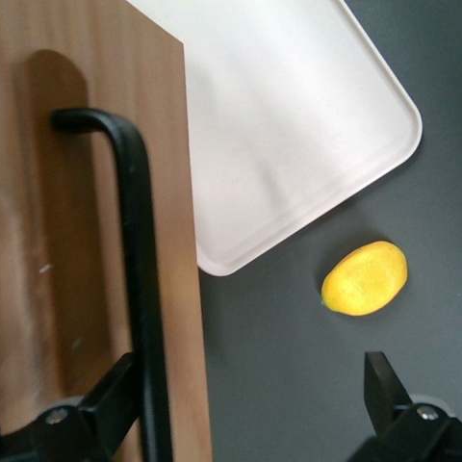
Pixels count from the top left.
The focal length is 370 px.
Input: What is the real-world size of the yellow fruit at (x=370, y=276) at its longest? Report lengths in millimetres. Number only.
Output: 83
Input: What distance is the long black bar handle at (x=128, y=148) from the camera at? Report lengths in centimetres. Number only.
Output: 13
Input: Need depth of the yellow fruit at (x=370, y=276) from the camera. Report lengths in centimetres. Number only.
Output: 33
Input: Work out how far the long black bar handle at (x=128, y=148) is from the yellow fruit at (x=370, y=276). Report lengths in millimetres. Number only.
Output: 253
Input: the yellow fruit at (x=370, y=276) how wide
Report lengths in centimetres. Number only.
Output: 5
